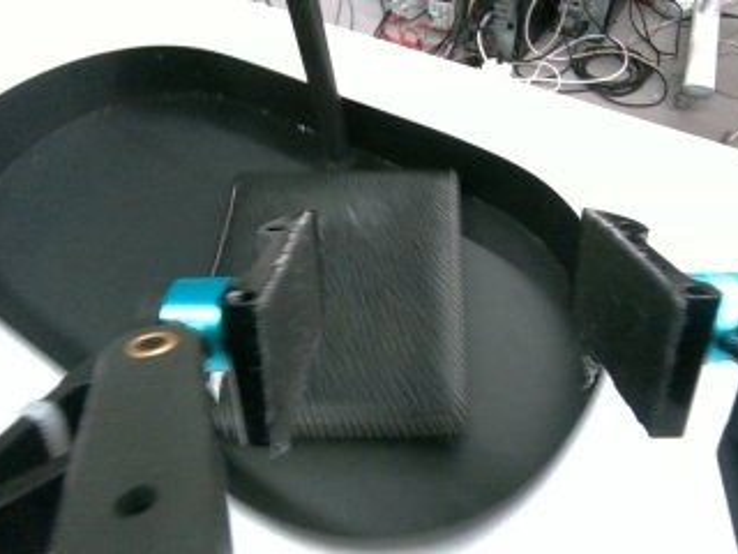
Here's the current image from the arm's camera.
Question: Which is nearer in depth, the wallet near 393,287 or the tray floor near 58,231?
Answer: The wallet, I think.

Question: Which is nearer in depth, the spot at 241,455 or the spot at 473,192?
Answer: The spot at 241,455, I think.

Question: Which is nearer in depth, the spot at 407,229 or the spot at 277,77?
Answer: The spot at 407,229, I think.

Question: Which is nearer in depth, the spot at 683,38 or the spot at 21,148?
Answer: The spot at 21,148, I think.

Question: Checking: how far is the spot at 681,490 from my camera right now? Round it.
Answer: It's 15 centimetres away.

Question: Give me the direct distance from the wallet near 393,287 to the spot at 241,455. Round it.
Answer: It's about 8 centimetres.

